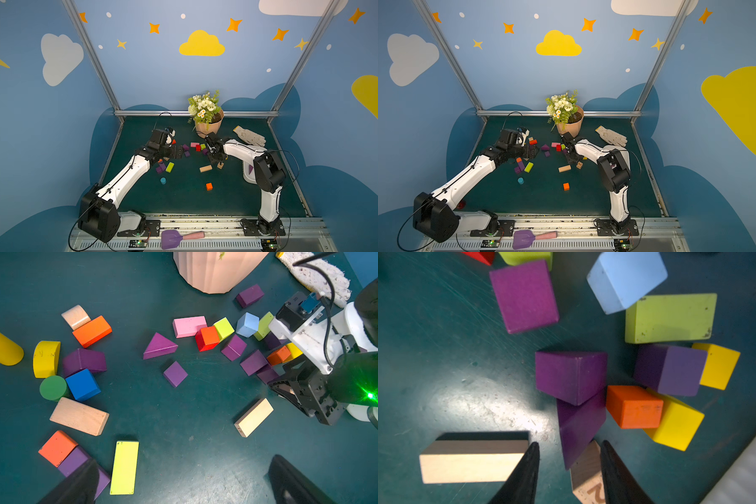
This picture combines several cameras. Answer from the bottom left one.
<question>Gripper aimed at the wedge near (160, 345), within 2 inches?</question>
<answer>yes</answer>
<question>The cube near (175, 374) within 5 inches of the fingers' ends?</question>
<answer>no</answer>
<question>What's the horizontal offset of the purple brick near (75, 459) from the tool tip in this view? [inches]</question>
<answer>Measured left/right from the fingertips, the purple brick near (75, 459) sits 5.3 inches left.</answer>
